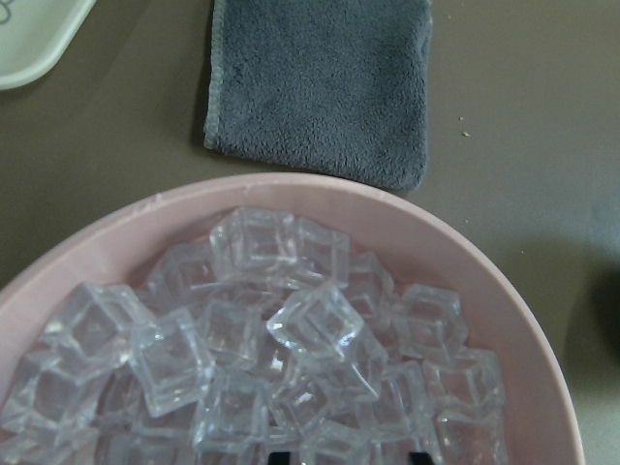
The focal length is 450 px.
estimated 3D distance, the surface at (319, 416) to the surface at (432, 80) ... 21 centimetres.
the surface at (319, 416) distance from lens ... 16 centimetres.
proximity winner the surface at (307, 95) vs the surface at (183, 212) ... The surface at (183, 212).
relative depth the surface at (387, 92) wrt the surface at (324, 365) ... 9 centimetres.
